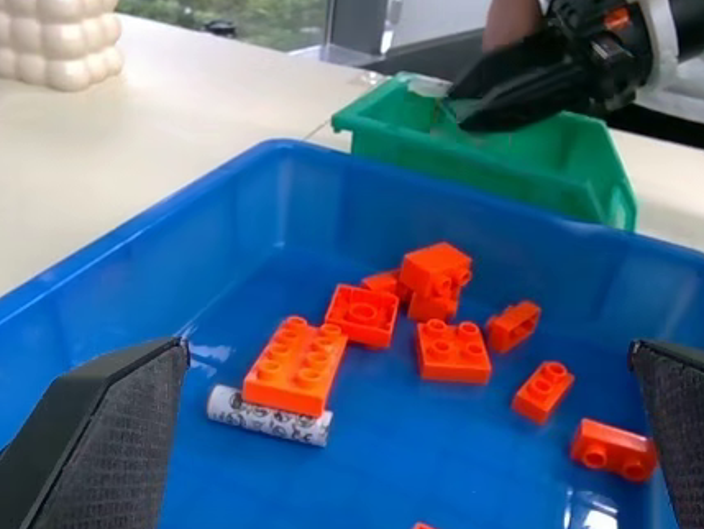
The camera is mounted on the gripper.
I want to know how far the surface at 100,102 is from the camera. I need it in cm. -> 54.8
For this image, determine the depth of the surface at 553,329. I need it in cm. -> 32.3
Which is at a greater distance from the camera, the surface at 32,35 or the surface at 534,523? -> surface at 32,35
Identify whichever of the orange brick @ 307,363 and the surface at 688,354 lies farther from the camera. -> orange brick @ 307,363
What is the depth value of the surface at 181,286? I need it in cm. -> 27.9
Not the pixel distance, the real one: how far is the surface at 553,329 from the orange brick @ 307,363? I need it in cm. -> 13.8
